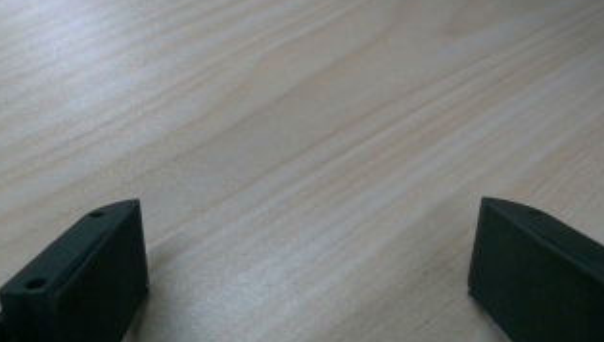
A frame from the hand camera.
Is the distance from the camera to the spot at pixel x=545, y=14 smaller than the distance from the camera to the spot at pixel x=163, y=66?

No.

What's the distance to the spot at pixel x=167, y=266 from the camera position?

Roughly 4.1 inches.

Distance of the spot at pixel x=94, y=148 from the lens?

Roughly 4.8 inches.

Is the spot at pixel x=37, y=221 or the spot at pixel x=319, y=79 the nearer one?

The spot at pixel x=37, y=221.

Report the depth value at the spot at pixel x=334, y=218.

Roughly 4.5 inches.

Estimate how far the spot at pixel x=163, y=66 lies from the spot at pixel x=319, y=79 in the physical scene.

Roughly 2.1 inches.

